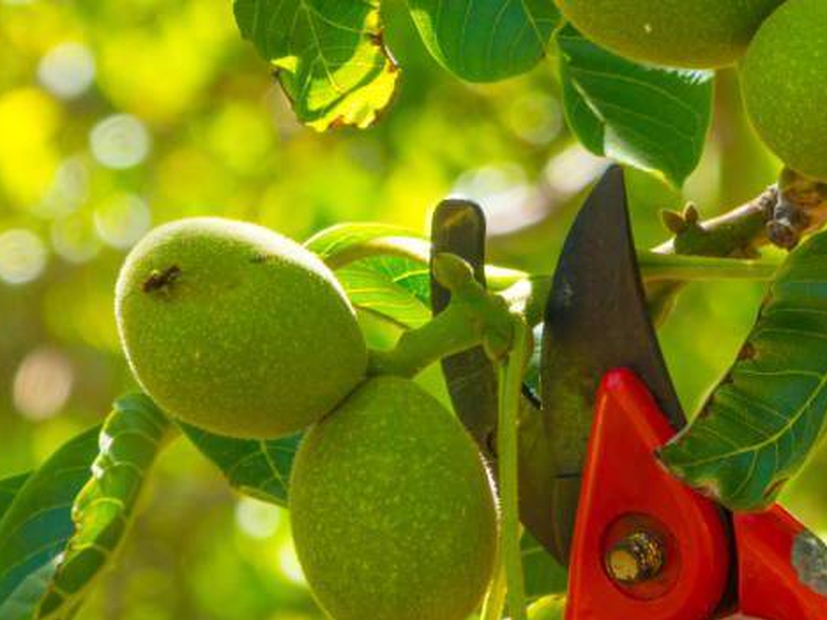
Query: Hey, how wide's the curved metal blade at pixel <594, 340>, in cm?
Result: approx. 2.0 centimeters
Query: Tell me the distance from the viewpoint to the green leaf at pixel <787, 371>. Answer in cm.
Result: approx. 35.4 centimeters
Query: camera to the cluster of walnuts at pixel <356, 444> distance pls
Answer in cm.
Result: approx. 35.7 centimeters
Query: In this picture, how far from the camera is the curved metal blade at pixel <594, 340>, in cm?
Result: approx. 38.7 centimeters
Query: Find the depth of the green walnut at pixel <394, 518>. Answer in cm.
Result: approx. 34.9 centimeters
